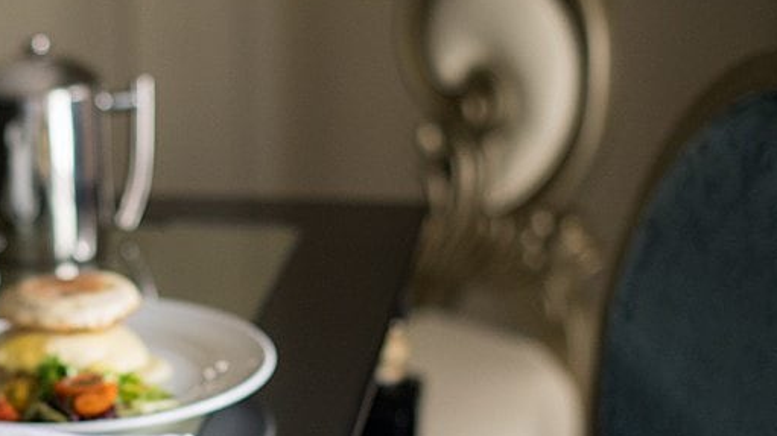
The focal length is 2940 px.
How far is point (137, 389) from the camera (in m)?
1.857
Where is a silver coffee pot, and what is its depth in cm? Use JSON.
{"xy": [55, 155], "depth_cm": 221.3}
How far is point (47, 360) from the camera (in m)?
1.847
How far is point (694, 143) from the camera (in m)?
2.054
